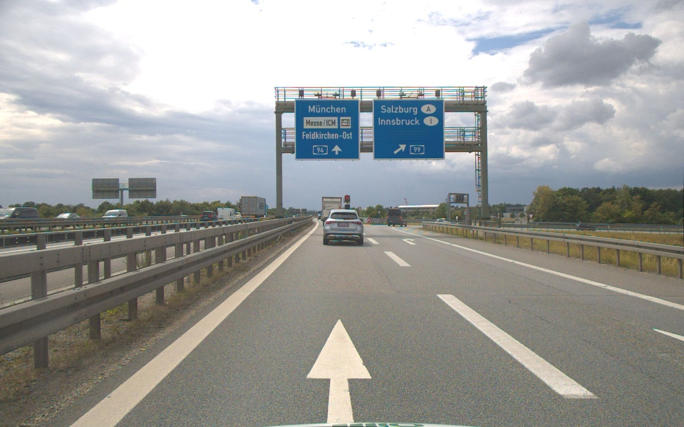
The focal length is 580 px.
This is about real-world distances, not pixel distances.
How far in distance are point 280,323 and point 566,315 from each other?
4.25 meters

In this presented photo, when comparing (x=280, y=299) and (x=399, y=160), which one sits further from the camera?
(x=399, y=160)

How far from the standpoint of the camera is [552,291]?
1130 cm

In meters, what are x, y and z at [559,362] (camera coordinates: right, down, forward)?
(2.17, 1.49, 5.90)

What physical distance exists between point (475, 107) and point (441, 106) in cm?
272

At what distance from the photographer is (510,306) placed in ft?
31.0

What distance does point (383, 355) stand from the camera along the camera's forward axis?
241 inches

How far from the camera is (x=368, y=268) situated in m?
15.8

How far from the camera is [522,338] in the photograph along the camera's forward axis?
276 inches

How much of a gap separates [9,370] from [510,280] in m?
10.3

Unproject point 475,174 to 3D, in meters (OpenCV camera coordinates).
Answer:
(9.91, -2.63, 44.49)

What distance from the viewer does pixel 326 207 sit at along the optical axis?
63.3m

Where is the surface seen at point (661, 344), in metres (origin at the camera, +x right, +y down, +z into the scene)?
(3.66, 1.50, 6.72)

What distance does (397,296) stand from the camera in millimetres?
10351

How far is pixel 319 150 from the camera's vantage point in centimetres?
4207

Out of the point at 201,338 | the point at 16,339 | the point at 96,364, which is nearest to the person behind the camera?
the point at 16,339

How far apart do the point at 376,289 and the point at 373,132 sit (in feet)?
104

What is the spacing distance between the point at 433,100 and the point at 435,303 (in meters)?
34.3

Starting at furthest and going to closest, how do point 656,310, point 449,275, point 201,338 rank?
point 449,275 > point 656,310 > point 201,338

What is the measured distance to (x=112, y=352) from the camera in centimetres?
625

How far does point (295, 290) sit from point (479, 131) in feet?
114

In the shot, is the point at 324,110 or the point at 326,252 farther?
the point at 324,110

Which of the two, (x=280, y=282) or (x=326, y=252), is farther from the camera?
(x=326, y=252)
